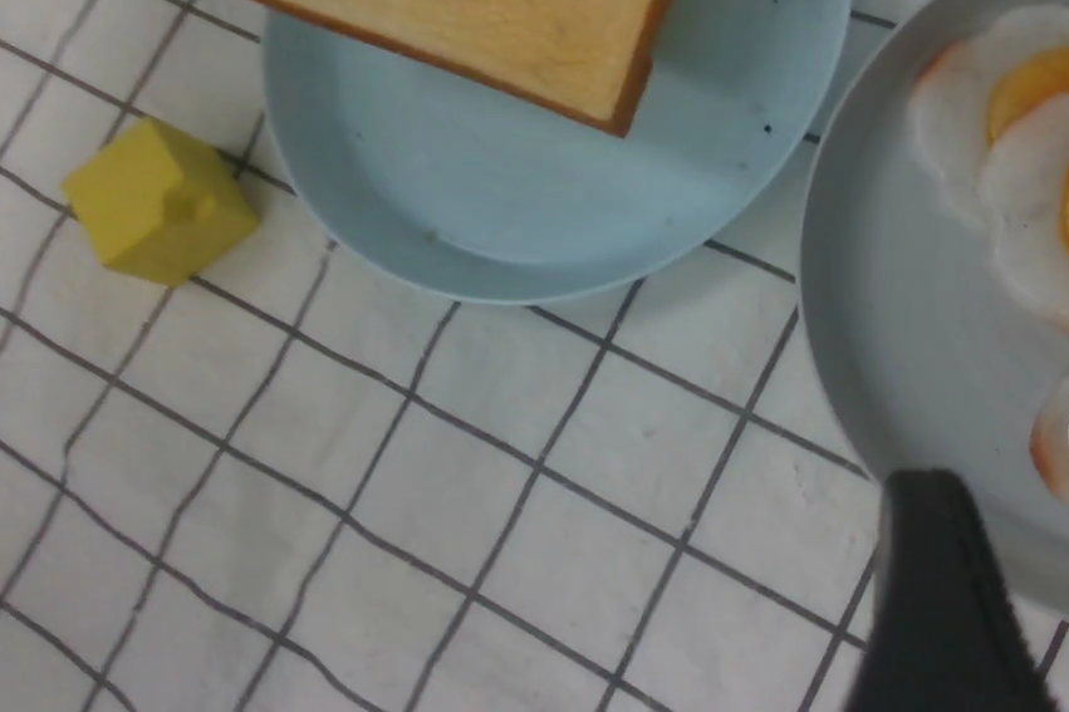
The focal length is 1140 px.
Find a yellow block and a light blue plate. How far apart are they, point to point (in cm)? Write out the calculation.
Yellow block: pixel (157, 201), depth ≈ 34.6 cm
Light blue plate: pixel (515, 207), depth ≈ 35.2 cm
Difference across the image ≈ 10.7 cm
Depth difference = 35.2 - 34.6 = 0.6 cm
Total distance = √(difference across the image² + depth difference²) = √(10.7² + 0.6²) = 10.7 cm
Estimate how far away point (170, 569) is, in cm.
35.3
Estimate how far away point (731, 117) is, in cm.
34.1
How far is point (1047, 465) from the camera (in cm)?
29.3
